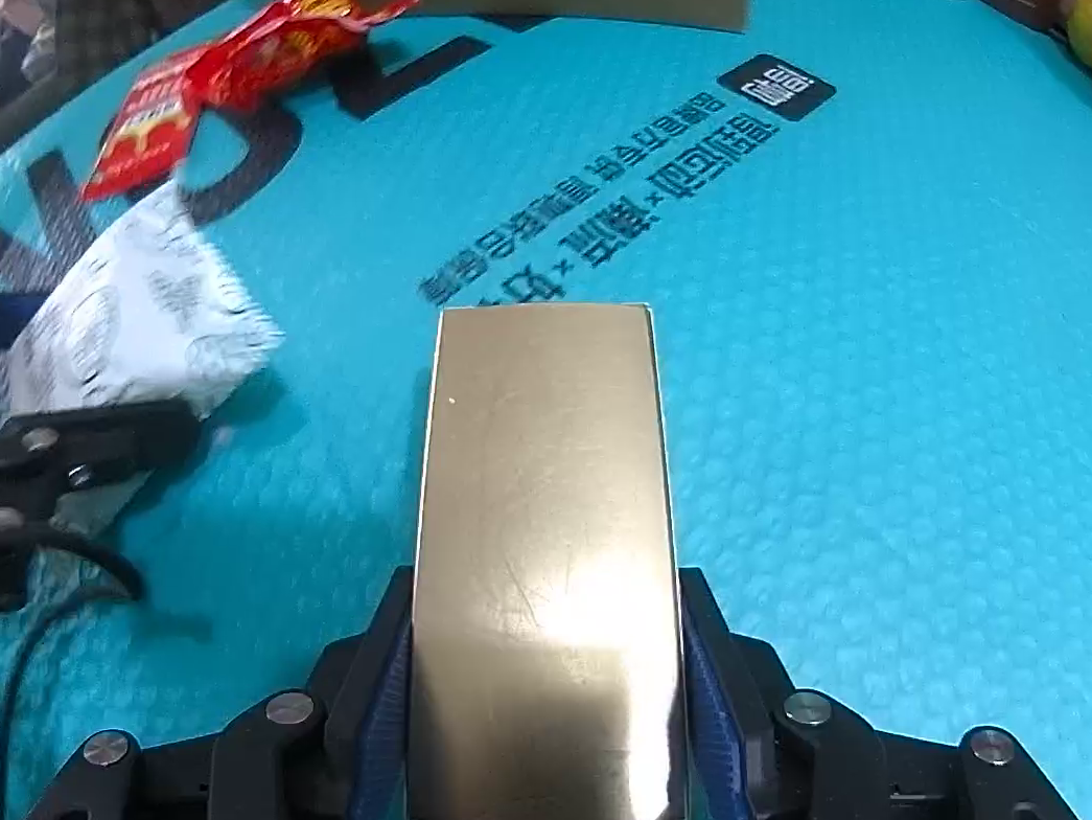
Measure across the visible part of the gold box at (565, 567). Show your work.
Physical size ≈ 4.2 cm
Endpoints: (415, 567), (677, 567)
Apparent size = 677 - 415 = 262 px
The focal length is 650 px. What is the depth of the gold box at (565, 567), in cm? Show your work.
Depth = focal length * physical size / apparent size = 650 * 4.2 / 262 = 10.4 cm
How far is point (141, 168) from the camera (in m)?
0.231
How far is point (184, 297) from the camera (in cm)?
13.6
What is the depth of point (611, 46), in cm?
24.1
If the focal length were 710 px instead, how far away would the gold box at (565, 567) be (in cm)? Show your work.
Depth = focal length * physical size / apparent size = 710 * 4.2 / 262 = 11.4 cm
